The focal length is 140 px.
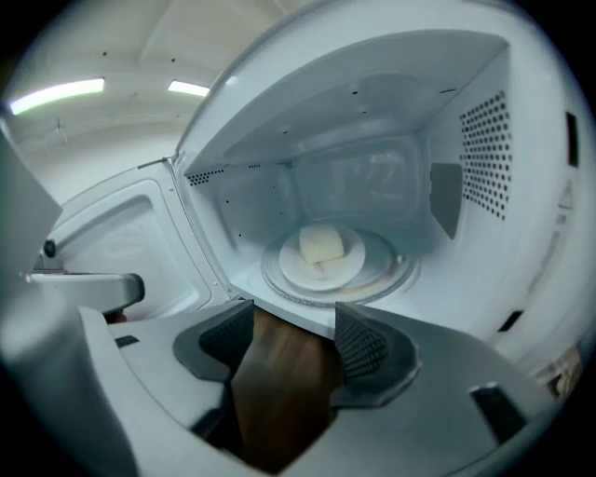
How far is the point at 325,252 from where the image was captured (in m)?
0.189

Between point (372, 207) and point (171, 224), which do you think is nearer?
point (171, 224)

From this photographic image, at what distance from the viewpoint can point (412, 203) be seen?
0.771 feet

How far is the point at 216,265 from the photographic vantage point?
203mm

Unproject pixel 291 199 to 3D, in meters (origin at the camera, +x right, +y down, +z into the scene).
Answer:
(-0.016, -0.093, 0.361)

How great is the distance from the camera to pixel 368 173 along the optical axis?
26.9 centimetres

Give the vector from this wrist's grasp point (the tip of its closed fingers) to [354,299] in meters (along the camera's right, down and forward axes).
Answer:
(0.067, 0.015, 0.028)

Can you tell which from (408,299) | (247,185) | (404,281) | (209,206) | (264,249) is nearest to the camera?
(408,299)

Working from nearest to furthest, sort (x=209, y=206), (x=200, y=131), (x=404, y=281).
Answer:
(x=200, y=131) < (x=404, y=281) < (x=209, y=206)

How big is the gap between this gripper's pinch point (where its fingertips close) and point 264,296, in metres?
0.080

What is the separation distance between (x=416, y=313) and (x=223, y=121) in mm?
224

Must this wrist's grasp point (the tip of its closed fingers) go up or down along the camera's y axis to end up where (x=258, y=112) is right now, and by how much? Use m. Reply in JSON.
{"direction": "up", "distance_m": 0.134}

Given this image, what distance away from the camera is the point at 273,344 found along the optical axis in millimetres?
151

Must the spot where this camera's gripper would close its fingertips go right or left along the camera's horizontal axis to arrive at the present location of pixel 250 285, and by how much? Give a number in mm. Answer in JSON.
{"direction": "left", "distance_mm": 62}

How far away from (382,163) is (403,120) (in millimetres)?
97

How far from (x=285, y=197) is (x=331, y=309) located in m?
0.284

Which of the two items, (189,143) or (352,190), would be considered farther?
(352,190)

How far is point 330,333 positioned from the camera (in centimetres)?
12.2

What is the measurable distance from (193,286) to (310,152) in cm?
35.0

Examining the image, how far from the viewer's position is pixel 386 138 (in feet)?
0.697

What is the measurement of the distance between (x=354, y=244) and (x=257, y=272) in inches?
6.32

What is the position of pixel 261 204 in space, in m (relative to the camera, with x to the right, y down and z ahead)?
(-0.075, -0.065, 0.288)

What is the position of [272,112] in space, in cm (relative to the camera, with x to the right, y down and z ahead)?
(-1.7, -8.4, 7.8)

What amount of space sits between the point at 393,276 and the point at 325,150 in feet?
0.930

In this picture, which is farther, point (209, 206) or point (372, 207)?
point (372, 207)

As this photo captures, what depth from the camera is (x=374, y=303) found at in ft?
0.408

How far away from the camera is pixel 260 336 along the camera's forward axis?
16.4 cm
